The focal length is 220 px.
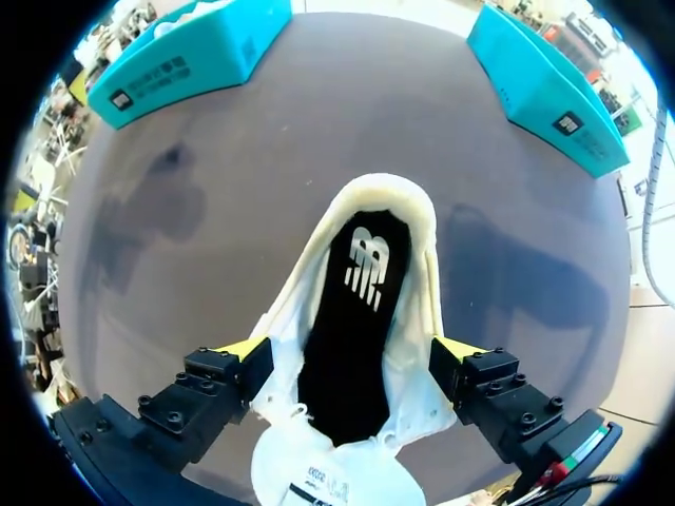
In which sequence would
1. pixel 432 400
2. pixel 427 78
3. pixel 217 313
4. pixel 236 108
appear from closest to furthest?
pixel 432 400, pixel 217 313, pixel 236 108, pixel 427 78

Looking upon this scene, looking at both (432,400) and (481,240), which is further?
(481,240)

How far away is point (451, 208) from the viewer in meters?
0.213

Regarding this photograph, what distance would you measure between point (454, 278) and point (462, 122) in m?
0.208

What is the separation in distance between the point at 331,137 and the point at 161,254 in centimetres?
23.5

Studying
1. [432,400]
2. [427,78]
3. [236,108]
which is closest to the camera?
[432,400]

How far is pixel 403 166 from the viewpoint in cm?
21.4

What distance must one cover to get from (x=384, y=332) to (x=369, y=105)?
0.811 feet

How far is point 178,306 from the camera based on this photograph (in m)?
0.182

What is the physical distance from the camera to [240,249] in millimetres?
194

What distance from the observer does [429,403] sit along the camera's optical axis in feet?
0.302

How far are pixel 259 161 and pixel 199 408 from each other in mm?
224

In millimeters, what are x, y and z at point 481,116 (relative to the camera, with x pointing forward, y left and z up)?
(235, -189, 210)

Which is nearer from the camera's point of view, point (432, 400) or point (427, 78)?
point (432, 400)

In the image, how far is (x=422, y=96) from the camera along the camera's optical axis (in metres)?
0.230

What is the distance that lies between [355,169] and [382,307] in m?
0.136

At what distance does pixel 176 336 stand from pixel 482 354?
10.75 inches

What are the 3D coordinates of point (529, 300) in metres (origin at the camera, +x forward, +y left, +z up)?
(0.210, -0.224, -0.053)

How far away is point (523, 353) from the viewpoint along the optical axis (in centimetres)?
20.3

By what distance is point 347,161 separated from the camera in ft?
0.689

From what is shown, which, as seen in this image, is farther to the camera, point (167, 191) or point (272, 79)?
point (272, 79)

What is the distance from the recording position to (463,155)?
0.222m

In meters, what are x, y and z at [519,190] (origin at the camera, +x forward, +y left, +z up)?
(0.225, -0.224, 0.092)
